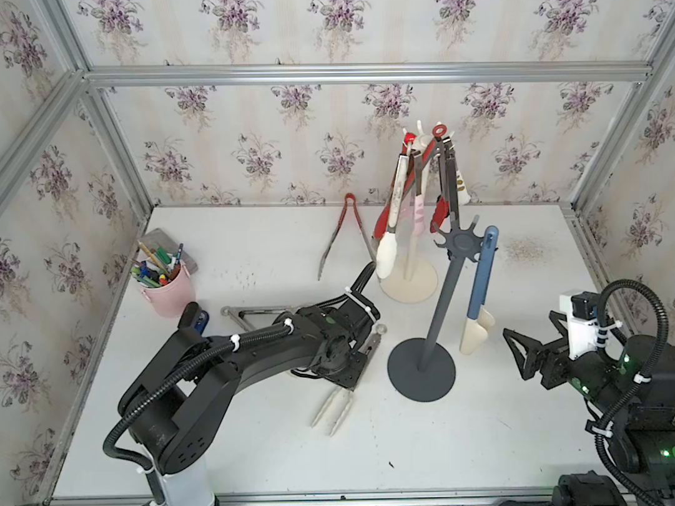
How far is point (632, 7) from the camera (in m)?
0.90
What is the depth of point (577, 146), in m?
1.15
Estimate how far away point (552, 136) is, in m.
1.14
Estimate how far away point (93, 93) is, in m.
0.97
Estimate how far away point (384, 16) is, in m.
0.92
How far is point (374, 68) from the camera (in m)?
0.99
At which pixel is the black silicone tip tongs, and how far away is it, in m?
(446, 158), 0.772 m
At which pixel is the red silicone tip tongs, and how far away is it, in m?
(441, 209), 0.890 m
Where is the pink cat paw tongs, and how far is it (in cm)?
(417, 183), 77.4 cm
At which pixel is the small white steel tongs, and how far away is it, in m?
(463, 198), 0.874 m
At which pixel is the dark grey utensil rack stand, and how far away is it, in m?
(421, 370), 0.927 m
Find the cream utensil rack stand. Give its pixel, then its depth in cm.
(417, 279), 107.4 cm
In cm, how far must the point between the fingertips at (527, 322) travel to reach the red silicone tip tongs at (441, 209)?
27.4
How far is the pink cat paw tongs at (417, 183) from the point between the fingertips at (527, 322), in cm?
29.0
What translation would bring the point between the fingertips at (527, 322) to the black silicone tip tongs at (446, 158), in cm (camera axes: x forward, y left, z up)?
4.1, 12.2, 27.1
